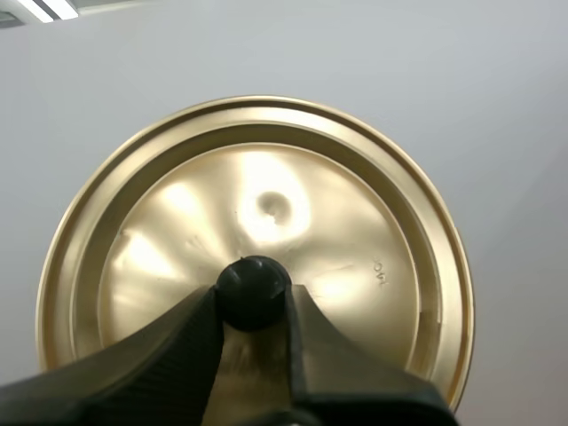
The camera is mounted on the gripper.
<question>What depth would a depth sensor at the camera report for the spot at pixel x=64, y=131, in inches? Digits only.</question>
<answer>14.4</answer>
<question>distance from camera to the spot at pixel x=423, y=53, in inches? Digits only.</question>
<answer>17.1</answer>
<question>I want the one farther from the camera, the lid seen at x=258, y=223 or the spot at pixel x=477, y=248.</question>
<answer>spot at pixel x=477, y=248</answer>
